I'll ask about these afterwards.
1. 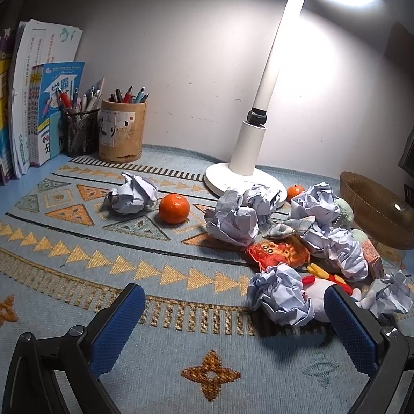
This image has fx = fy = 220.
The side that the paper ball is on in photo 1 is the right.
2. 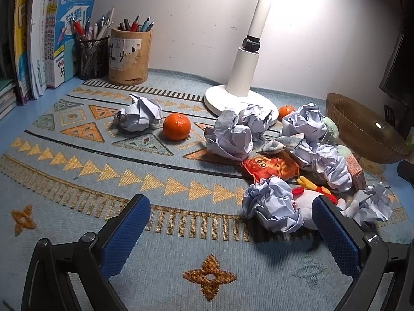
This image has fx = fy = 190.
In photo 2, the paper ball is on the right.
